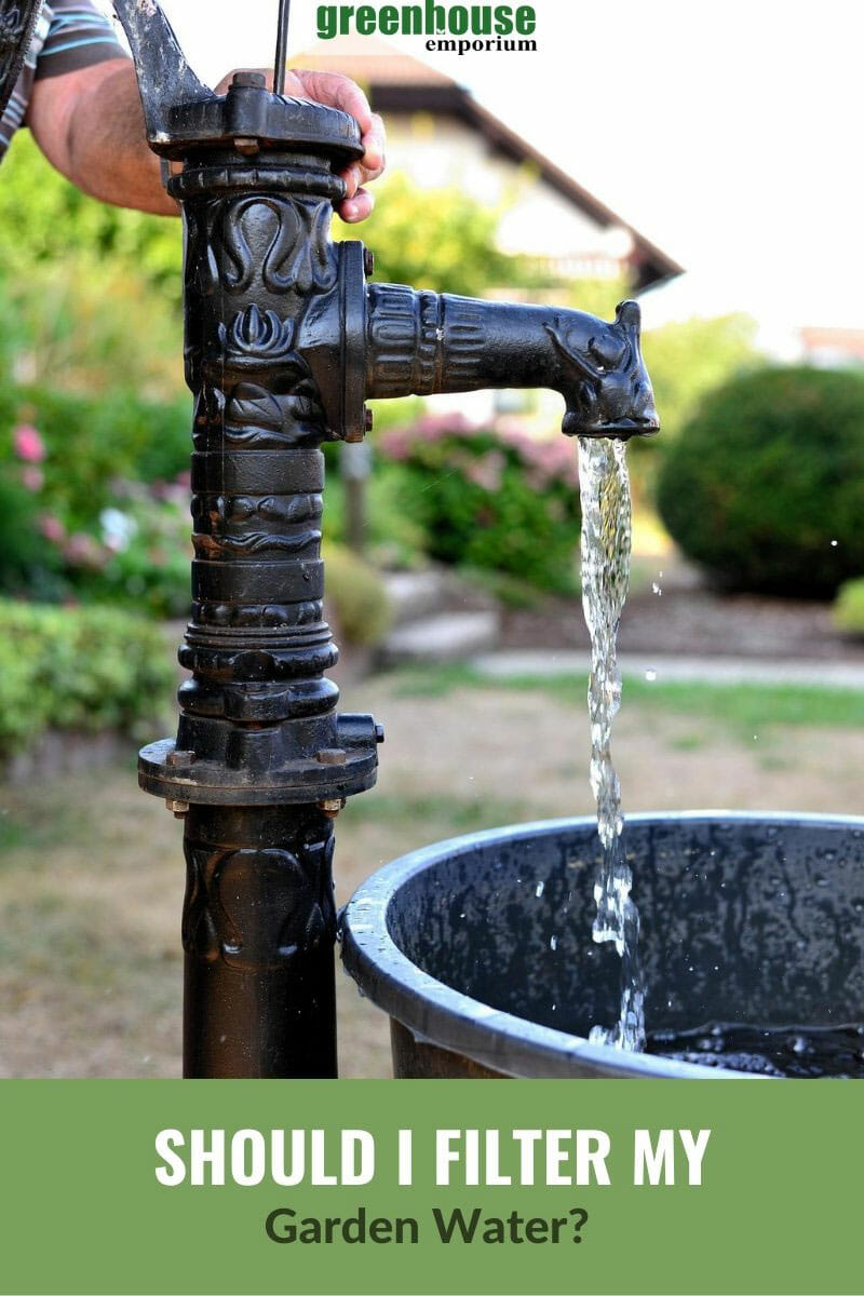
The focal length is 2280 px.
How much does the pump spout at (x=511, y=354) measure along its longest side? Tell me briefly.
Roughly 20 cm at its longest.

